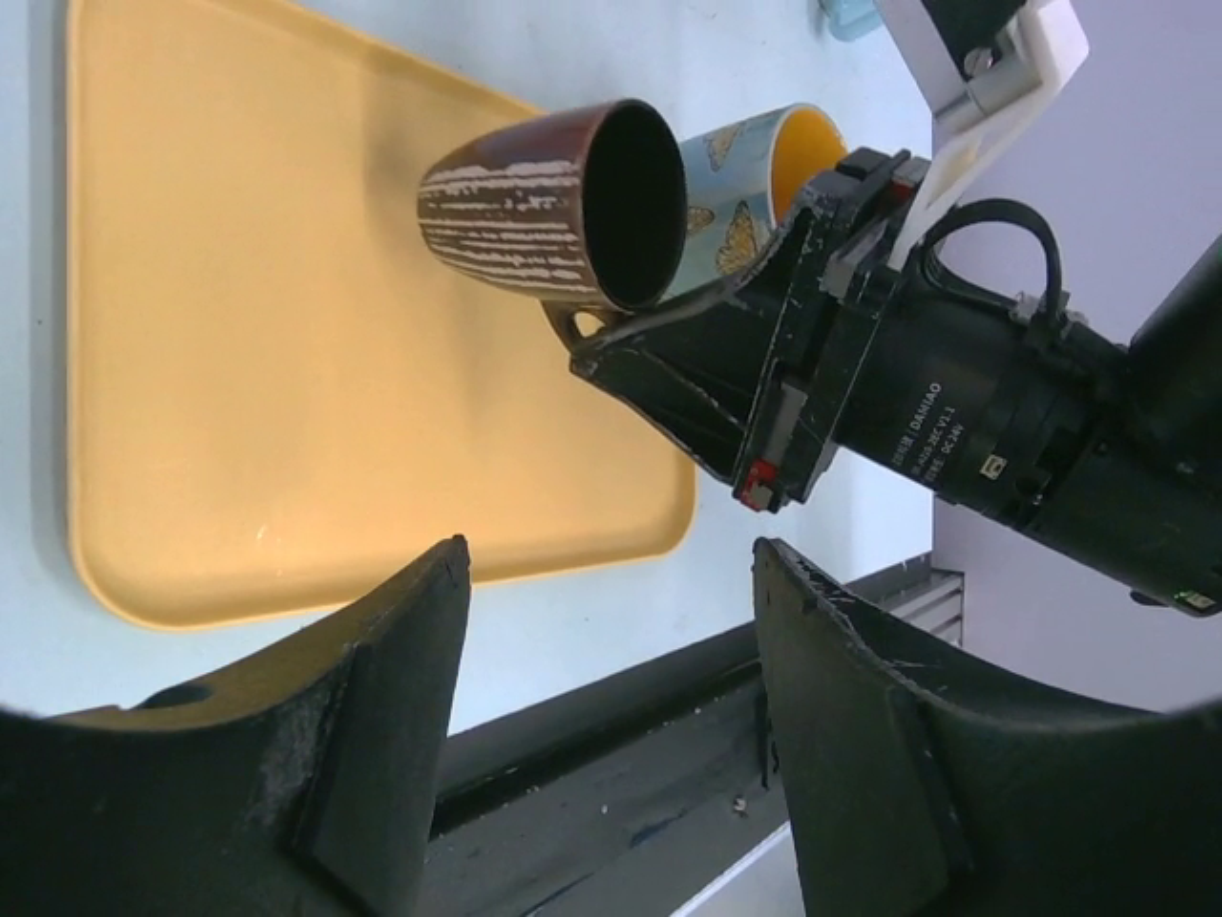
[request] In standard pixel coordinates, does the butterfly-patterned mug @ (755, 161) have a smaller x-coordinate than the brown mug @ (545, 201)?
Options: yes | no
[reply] no
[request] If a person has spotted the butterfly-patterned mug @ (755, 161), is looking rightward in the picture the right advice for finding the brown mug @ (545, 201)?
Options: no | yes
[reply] no
